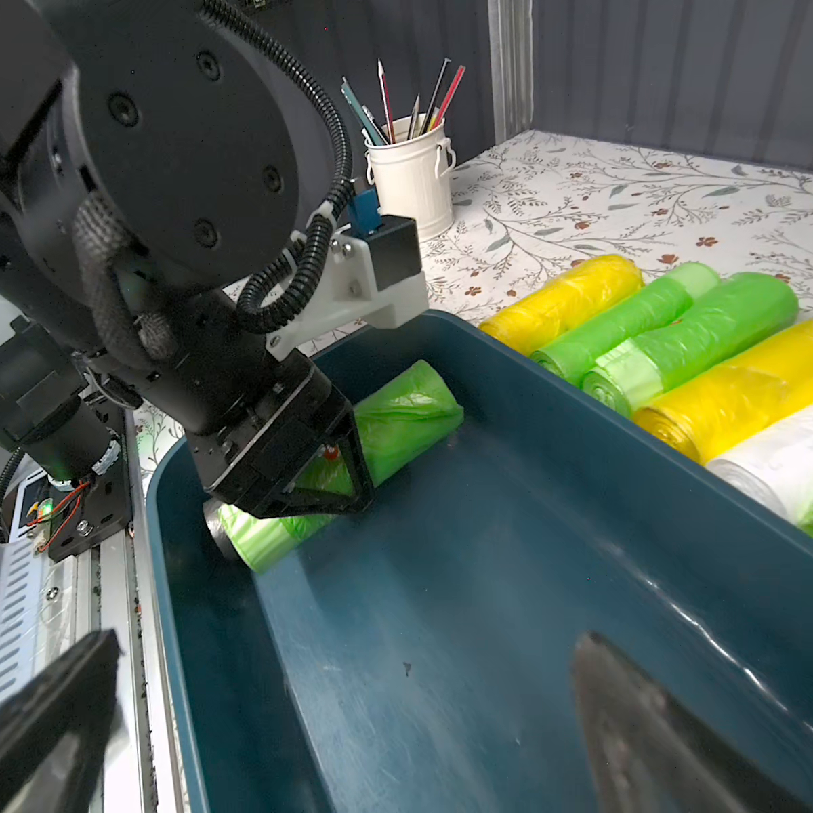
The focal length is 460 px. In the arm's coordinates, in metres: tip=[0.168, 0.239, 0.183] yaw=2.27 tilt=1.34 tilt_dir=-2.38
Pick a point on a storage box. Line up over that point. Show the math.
Storage box: at (528, 564)
Spot straight below the gripper: below the image
Offset right in the image ≈ 0.063 m
Offset up in the image ≈ 0.108 m
Image right, in the arm's axes = (cos(yaw), sin(yaw)) = (cos(2.27), sin(2.27)) = (-0.644, 0.765)
Image up, in the arm's axes = (-sin(yaw), cos(yaw)) = (-0.765, -0.644)
Move = offset right * image right + offset up * image up = 0.063 * (-0.644, 0.765) + 0.108 * (-0.765, -0.644) = (-0.123, -0.021) m
Target = tip + move = (0.168, 0.239) + (-0.123, -0.021) = (0.045, 0.218) m
Distance to move = sqrt((-0.123)^2 + (-0.021)^2) = 0.125 m
Already lined up (within 0.02 m)? 0.125 >= 0.02, so no
